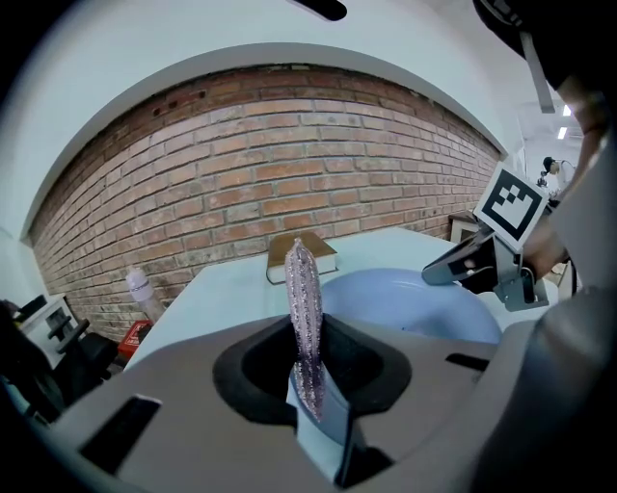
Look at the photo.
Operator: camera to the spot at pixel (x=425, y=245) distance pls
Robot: 36.5 cm
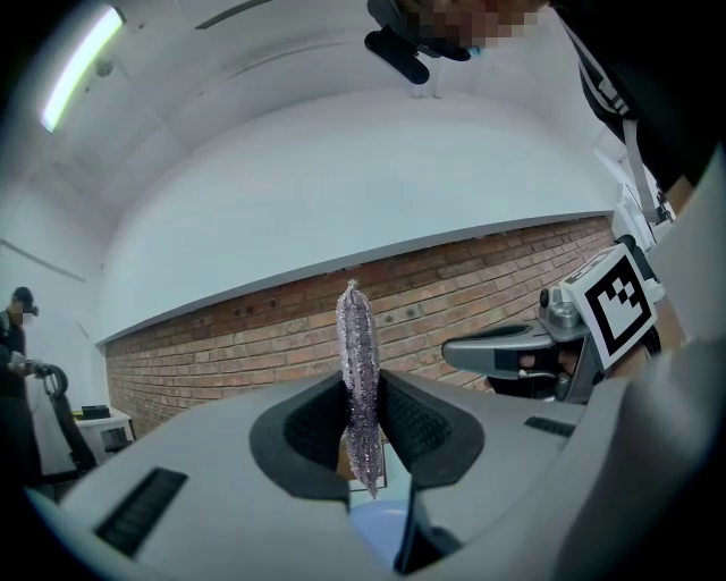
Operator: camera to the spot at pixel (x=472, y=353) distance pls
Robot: 12.9 cm
